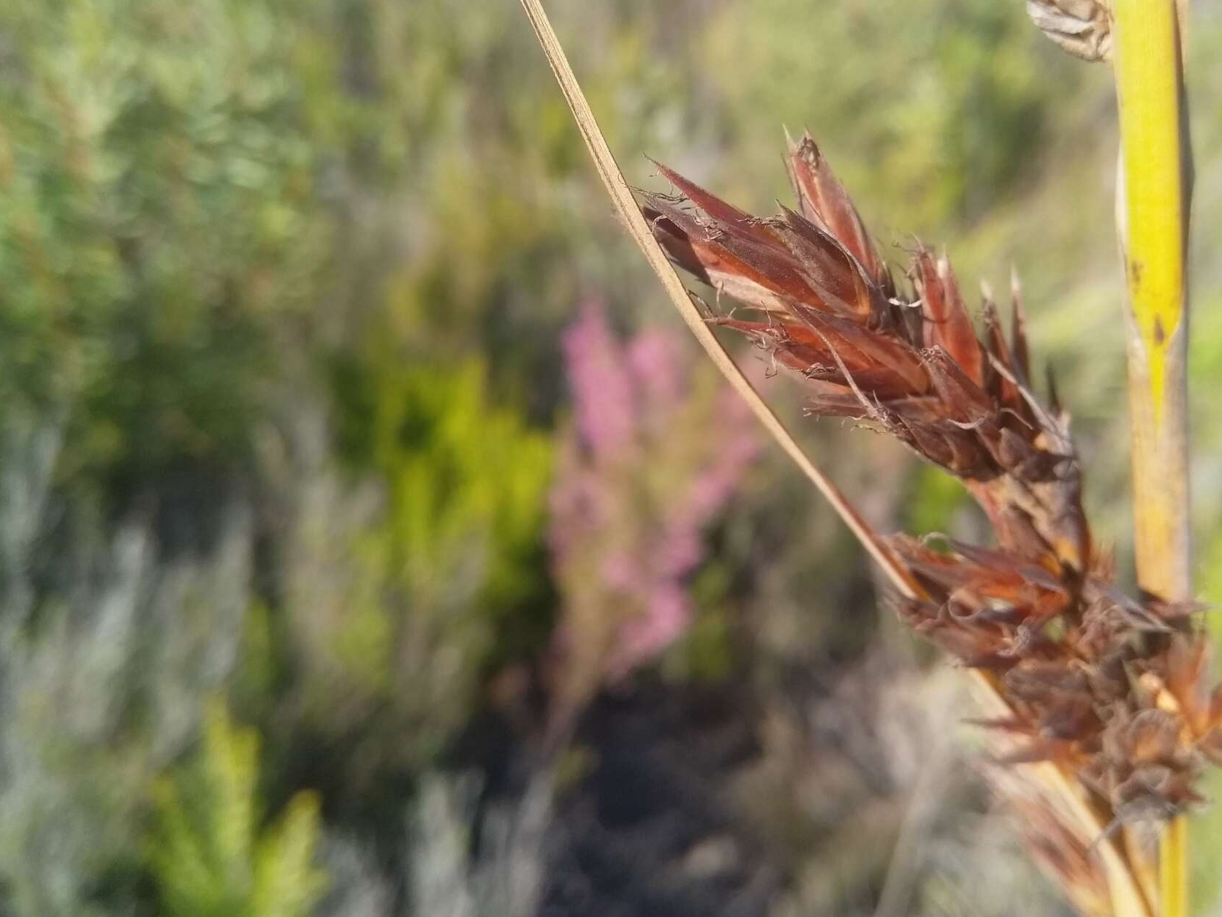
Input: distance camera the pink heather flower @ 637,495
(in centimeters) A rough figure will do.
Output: Estimated at 80 centimeters.
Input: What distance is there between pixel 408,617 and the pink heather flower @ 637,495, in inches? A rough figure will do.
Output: About 8 inches, straight-line.
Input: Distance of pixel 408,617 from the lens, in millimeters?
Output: Close to 751 millimeters.
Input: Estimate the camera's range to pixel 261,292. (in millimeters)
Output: Looks like 819 millimeters.
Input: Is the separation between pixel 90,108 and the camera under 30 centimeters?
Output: No.
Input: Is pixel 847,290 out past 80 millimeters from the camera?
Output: Yes.
